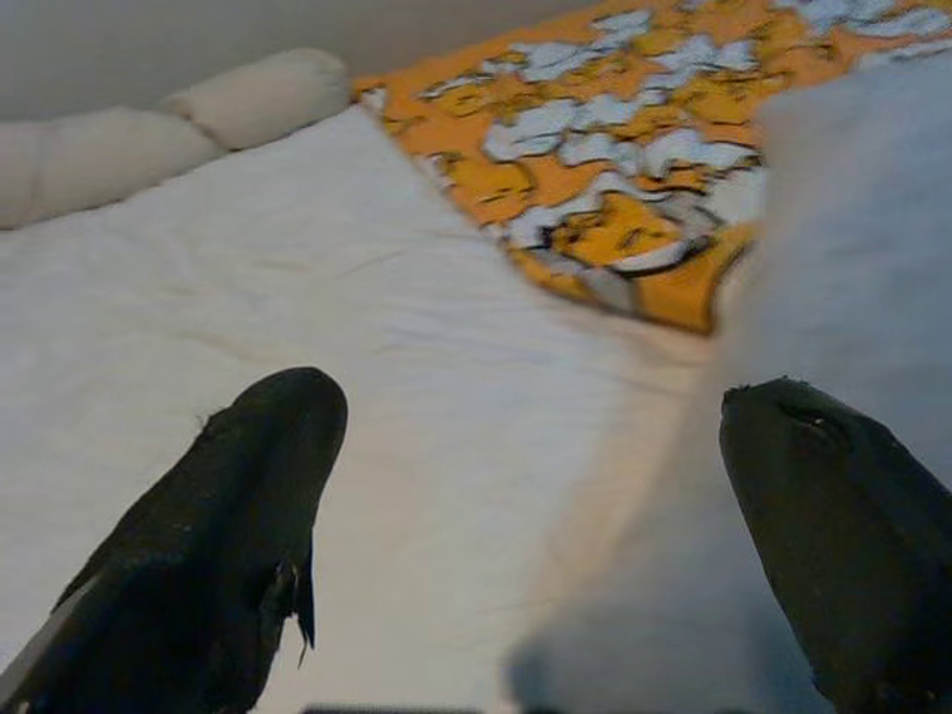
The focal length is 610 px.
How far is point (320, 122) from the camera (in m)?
1.003
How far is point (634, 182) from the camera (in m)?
0.580
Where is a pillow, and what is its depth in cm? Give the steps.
Location: (246, 107)
Endpoints: (200, 126), (344, 68)
Size in the image = √((344 - 200)² + (126 - 68)²) = 155 px
True size ≈ 25.8 cm
Depth = focal length × true size / size in the image = 610 × 25.8 / 155 = 101.5 cm
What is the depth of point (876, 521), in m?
0.067
